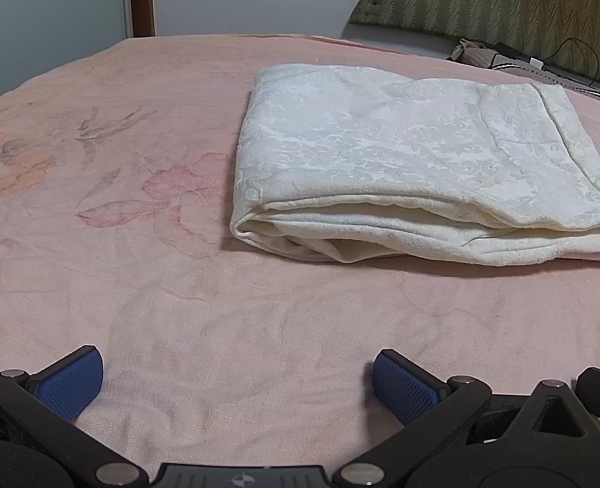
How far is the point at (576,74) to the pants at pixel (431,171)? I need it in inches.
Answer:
60.8 in or so.
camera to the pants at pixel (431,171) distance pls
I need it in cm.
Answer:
21.9 cm.
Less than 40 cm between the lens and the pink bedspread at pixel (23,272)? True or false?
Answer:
true
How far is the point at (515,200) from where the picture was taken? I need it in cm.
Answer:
20.7 cm from the camera.
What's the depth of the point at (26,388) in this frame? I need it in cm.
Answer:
8.3 cm, roughly.
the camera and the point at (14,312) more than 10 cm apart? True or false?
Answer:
true
